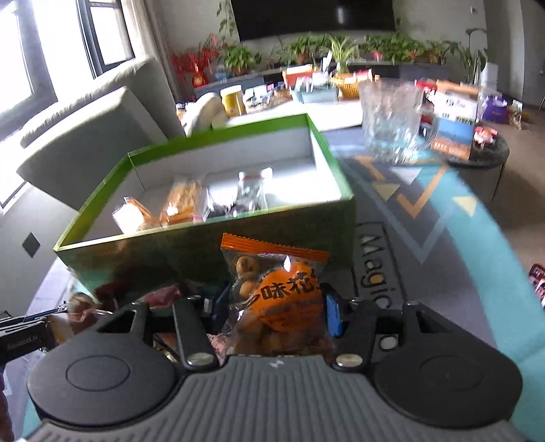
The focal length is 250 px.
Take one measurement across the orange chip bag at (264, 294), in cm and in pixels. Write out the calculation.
Real size ~ 4.6 cm
Opposite edges: (231, 296), (321, 291)
Size in pixels = sqrt((321 - 231)**2 + (296 - 291)**2) = 90 px
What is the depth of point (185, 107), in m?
1.446
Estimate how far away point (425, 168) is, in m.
0.285
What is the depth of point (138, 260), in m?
0.187
